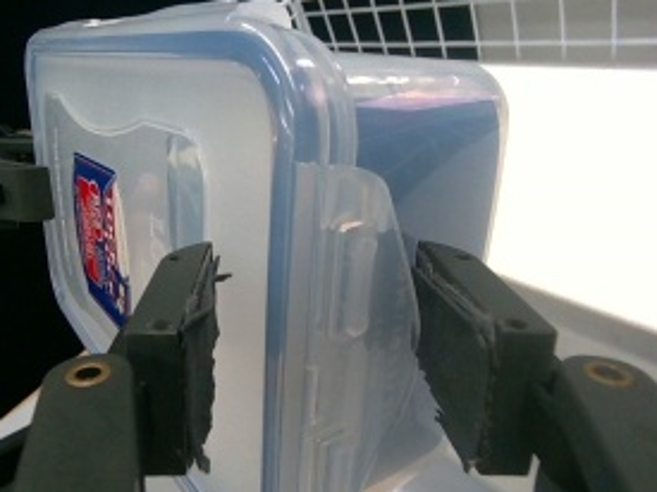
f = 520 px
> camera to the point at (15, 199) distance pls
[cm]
Roughly 20.6 cm.
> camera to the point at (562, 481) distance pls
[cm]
Roughly 6.5 cm.
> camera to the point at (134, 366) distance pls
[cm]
Roughly 6.7 cm.
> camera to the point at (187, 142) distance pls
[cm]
Roughly 10.8 cm.
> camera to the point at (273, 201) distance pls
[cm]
Roughly 8.3 cm.
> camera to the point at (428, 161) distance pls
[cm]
Roughly 10.0 cm.
